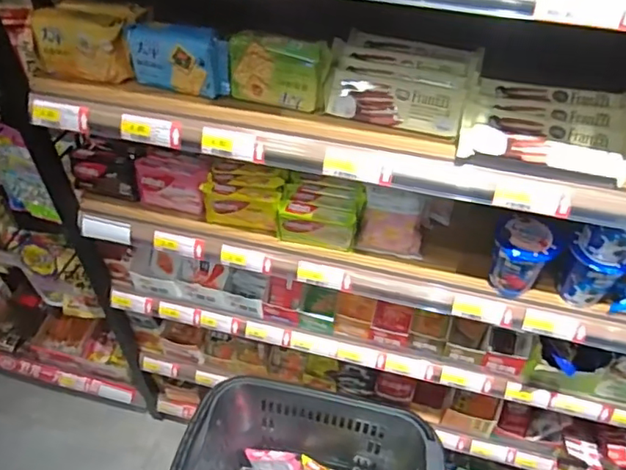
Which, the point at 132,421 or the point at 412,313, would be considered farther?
the point at 132,421

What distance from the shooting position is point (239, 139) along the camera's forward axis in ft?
2.55

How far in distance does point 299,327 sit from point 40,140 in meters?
0.56

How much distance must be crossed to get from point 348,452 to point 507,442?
0.36 metres

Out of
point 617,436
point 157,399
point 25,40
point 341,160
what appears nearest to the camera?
point 341,160

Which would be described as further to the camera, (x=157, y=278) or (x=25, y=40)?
(x=157, y=278)

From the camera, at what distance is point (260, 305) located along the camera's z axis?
1.10 m

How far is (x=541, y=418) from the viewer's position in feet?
3.83

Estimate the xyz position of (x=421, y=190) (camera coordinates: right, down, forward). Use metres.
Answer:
(0.145, -0.059, 0.744)

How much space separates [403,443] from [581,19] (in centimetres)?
87.6

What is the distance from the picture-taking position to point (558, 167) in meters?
0.68

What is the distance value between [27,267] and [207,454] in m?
0.65

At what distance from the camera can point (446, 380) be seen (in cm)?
104.6

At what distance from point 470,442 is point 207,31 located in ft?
3.22

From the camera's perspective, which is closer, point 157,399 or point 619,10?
point 619,10

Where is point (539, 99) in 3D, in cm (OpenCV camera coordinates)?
(30.1, -18.0, 74.1)

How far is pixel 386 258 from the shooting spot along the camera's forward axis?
3.026ft

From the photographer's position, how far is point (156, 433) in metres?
1.56

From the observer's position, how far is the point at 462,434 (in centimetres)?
120.8

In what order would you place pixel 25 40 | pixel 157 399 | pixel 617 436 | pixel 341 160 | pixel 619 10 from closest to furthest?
1. pixel 619 10
2. pixel 341 160
3. pixel 25 40
4. pixel 617 436
5. pixel 157 399

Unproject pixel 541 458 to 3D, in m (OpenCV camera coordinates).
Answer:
(0.489, 0.477, 1.191)

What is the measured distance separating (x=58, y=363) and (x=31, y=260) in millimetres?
328

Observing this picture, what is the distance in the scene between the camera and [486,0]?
0.56 m
